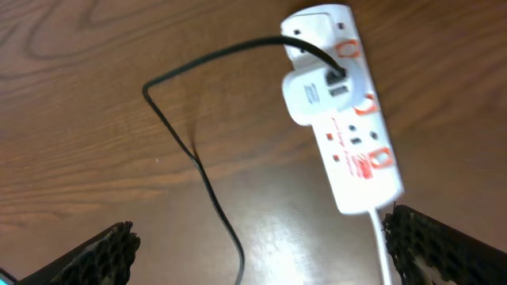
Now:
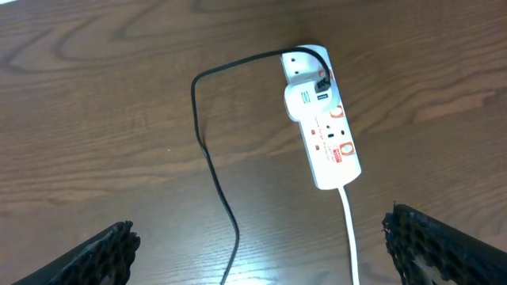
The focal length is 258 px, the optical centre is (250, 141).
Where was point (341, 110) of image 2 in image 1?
[371, 102]
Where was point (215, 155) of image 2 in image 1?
[209, 165]
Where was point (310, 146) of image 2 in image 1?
[325, 156]
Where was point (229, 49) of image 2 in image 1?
[214, 24]
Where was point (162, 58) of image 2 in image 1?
[136, 47]
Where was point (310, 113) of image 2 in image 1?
[321, 115]
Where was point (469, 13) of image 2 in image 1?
out of view
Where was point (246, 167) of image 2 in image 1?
[247, 179]
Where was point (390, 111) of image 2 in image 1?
[455, 94]
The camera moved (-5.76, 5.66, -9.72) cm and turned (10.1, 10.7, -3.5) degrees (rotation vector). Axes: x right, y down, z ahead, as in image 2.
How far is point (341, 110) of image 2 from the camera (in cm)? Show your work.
Same point in image 1: (371, 102)
Lens distortion: small
With the camera's turn undone = (371, 102) rotated by (-10.1, -10.7, 3.5) degrees = (316, 154)
Parallax in y = 154 - 110 = 44 px
Pixels from centre = 154 - 141 = 13 px
Depth = (focal length × move down - pixels from centre × move ahead) / parallax = (258 × 5.66 - 13 × (-9.72)) / 44 = (1460.28 - (-126.36)) / 44 = 1586.64 / 44 = 36.1 cm
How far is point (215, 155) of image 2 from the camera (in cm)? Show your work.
Same point in image 1: (209, 165)
Lens distortion: small
With the camera's turn undone = (209, 165) rotated by (-10.1, -10.7, 3.5) degrees = (152, 210)
Parallax in x = 152 - 215 = -63 px
Pixels from centre = 152 - 250 = -98 px
Depth = (focal length × move right - pixels from centre × move ahead) / parallax = (258 × (-5.76) - (-98) × (-9.72)) / (-63) = (-1486.08 - 952.56) / (-63) = -2438.64 / (-63) = 38.7 cm
